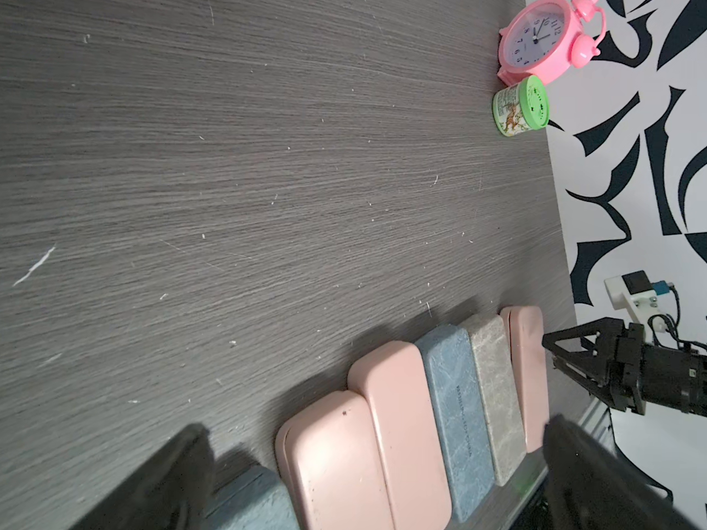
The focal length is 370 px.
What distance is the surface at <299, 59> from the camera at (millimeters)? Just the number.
304

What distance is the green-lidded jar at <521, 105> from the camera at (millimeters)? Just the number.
469

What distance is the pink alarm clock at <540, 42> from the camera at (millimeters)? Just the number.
473

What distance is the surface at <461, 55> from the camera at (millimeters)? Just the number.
462

